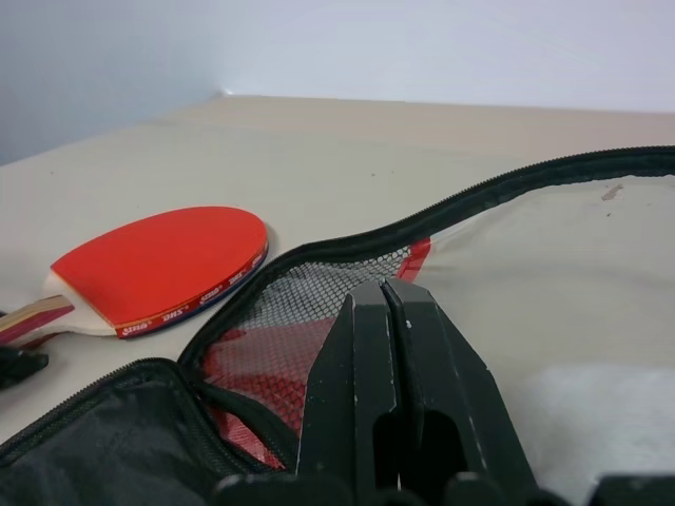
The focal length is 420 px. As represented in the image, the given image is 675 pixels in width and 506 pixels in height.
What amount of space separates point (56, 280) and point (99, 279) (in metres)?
0.032

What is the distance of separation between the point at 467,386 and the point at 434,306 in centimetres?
1.7

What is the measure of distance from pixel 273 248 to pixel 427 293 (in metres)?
0.242

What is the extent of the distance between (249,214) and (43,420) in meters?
0.198

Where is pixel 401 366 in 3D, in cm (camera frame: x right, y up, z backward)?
(1.1, -1.8, -6.6)

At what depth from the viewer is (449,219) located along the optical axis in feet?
0.482

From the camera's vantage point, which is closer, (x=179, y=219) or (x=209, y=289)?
(x=209, y=289)

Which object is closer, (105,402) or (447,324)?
(447,324)

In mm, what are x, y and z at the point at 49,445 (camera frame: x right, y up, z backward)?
(-115, -78, -167)

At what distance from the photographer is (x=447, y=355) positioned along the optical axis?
0.216ft

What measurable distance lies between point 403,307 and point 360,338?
11mm

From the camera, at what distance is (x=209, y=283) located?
10.15 inches

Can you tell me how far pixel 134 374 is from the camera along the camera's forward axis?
0.584ft

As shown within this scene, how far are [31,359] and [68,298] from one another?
45mm

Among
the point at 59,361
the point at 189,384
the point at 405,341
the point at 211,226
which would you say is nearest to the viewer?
the point at 405,341

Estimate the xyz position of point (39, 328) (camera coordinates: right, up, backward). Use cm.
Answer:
(-17.1, -4.3, -23.9)

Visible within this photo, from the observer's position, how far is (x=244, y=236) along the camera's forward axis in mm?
305

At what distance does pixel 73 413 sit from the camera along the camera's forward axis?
176 millimetres

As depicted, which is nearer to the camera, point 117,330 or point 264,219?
point 117,330

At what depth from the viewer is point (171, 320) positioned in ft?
0.800

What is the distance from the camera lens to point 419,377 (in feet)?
0.204

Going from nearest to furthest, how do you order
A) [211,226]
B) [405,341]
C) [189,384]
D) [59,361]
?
[405,341]
[189,384]
[59,361]
[211,226]

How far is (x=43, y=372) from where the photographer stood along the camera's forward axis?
0.735ft
